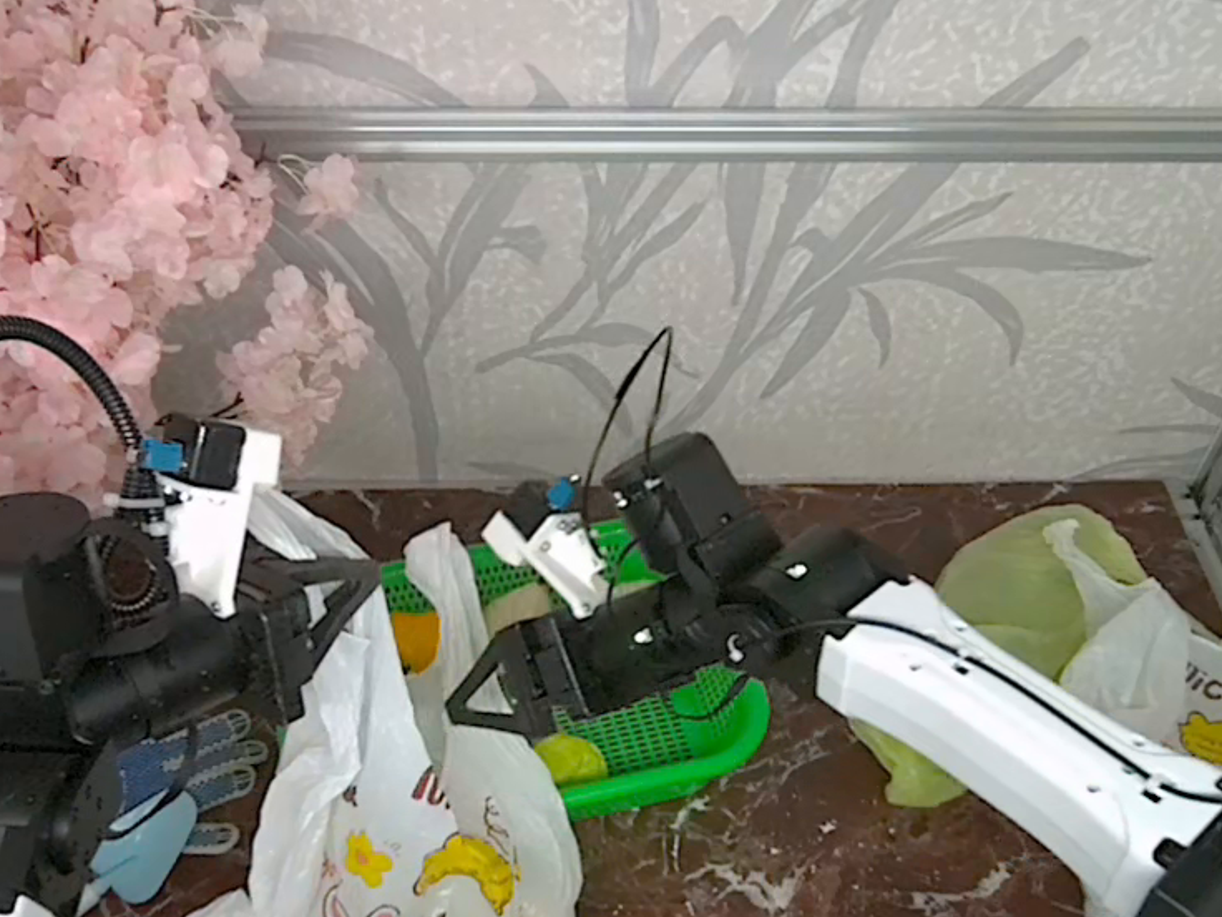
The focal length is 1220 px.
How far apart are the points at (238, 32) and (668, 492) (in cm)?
40.6
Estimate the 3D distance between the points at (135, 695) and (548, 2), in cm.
62.5
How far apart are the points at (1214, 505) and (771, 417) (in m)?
0.474
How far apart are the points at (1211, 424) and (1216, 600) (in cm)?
18.4
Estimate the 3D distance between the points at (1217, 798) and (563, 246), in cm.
73.7
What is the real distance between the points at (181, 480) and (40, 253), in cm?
24.4
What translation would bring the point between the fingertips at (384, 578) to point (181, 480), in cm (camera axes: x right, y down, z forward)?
-7.7, -4.4, -10.2
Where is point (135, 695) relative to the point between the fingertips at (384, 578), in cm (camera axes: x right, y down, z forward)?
-9.6, 5.4, -11.1
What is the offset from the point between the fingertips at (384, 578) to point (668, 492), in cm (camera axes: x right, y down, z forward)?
15.3, -4.5, -1.9
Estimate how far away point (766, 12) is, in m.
0.919
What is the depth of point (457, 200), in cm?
103.6
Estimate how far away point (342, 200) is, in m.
0.829
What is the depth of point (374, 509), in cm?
122.2
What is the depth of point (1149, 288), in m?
1.108
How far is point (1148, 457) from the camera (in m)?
1.255
